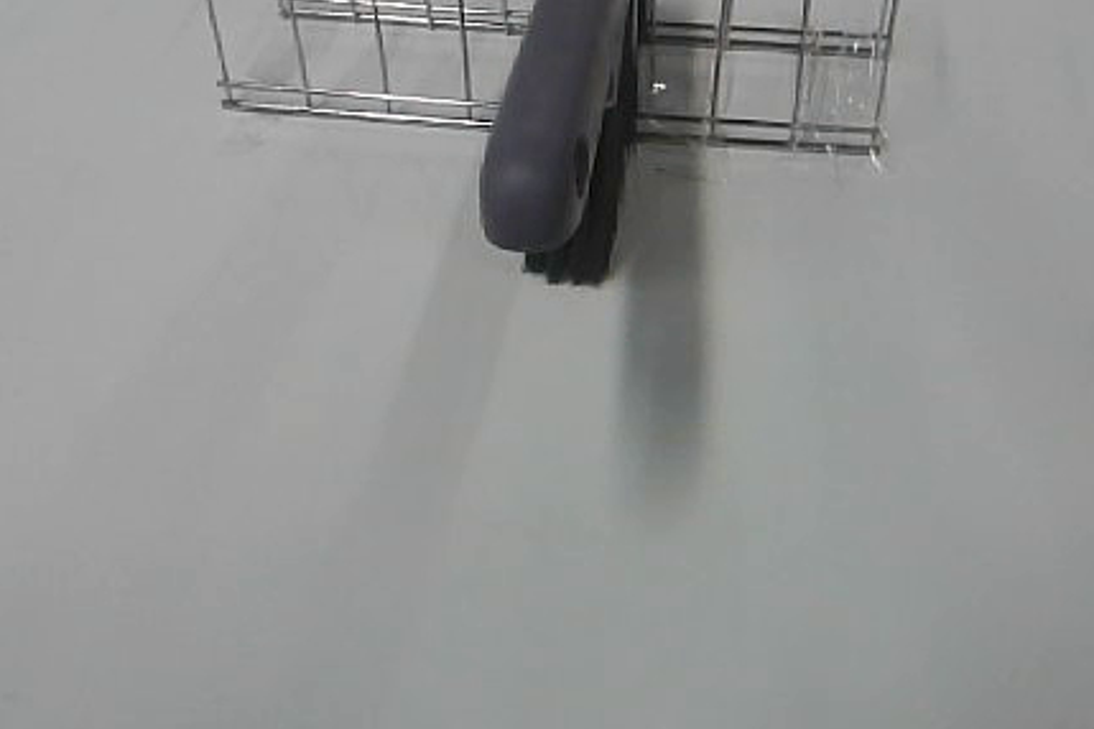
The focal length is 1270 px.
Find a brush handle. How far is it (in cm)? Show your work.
Pixel: (569, 62)
Edges: (506, 85), (602, 111)
Apparent size = √((602 - 506)² + (111 - 85)²) = 99 px
Physical size ≈ 2.8 cm
Depth = focal length · physical size / apparent size = 1270 · 2.8 / 99 = 35.9 cm
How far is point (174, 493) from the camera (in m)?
0.43
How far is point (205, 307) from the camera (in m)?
0.49
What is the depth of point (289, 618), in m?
0.40
